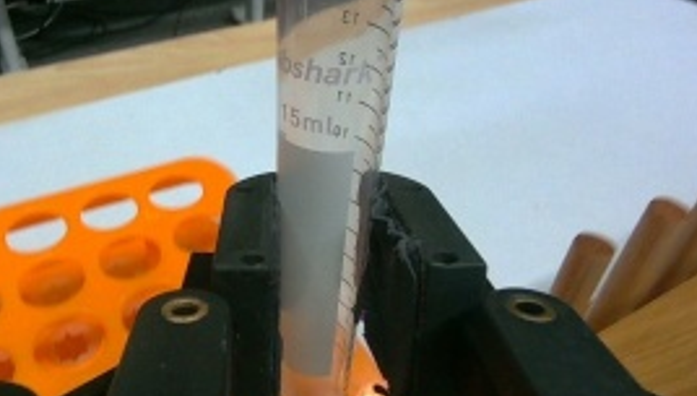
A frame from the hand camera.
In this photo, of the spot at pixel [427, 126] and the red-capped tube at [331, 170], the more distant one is the spot at pixel [427, 126].
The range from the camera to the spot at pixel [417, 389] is 3.2 inches.
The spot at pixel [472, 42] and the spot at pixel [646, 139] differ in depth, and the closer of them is the spot at pixel [646, 139].
